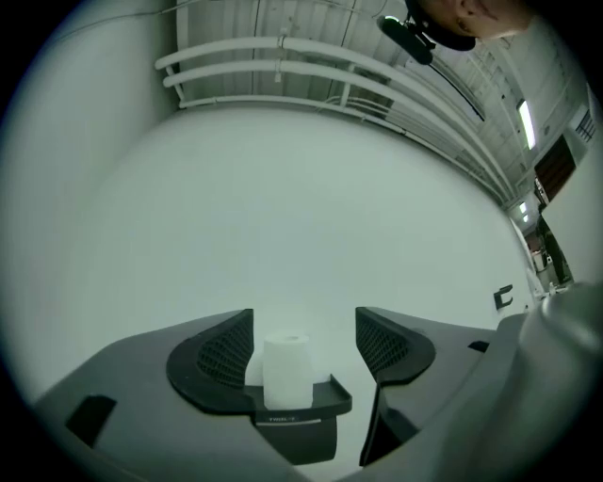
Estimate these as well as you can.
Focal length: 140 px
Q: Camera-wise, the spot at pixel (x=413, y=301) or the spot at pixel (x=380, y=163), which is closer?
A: spot at pixel (x=413, y=301)
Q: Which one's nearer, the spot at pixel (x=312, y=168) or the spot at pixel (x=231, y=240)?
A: spot at pixel (x=231, y=240)
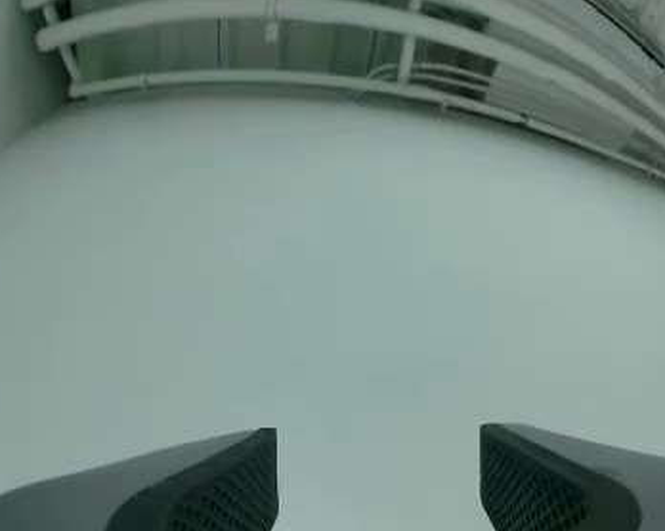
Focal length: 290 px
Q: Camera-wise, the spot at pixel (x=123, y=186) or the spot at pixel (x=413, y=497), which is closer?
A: spot at pixel (x=413, y=497)
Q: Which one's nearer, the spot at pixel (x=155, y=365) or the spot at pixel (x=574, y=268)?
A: spot at pixel (x=155, y=365)
